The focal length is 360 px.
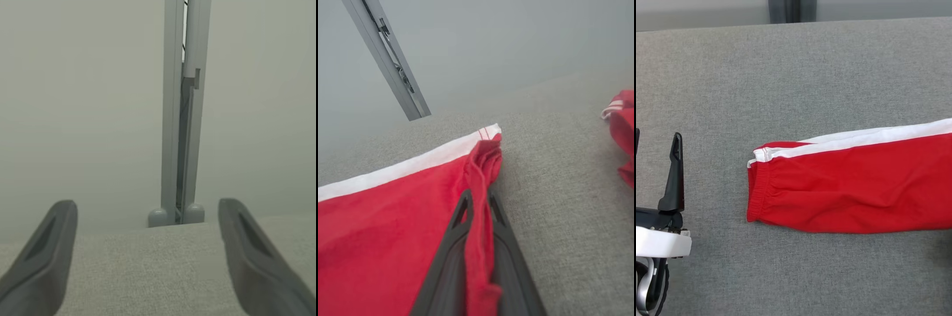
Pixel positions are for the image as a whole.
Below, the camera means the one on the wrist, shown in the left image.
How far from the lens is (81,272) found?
0.314m

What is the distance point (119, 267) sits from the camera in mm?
320

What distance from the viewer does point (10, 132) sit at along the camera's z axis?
593 millimetres

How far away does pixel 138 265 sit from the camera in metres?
0.325

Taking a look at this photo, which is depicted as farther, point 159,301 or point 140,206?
point 140,206

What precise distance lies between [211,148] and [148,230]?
1.065ft

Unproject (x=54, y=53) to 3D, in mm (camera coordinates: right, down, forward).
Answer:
(-161, -164, 565)

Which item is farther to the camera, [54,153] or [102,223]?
[102,223]

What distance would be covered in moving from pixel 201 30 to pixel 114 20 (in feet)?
0.469

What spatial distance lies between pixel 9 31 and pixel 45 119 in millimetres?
142

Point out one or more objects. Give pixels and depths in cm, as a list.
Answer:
- metal post (182, 75): 63.0 cm

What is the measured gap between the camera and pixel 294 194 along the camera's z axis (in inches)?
29.26

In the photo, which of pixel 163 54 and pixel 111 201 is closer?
pixel 163 54

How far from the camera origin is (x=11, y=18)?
21.17 inches

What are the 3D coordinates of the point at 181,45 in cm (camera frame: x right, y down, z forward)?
(3.9, -18.7, 60.3)

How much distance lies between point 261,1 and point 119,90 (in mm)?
273

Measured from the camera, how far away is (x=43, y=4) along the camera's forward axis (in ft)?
1.771

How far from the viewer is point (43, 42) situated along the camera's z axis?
0.557 m
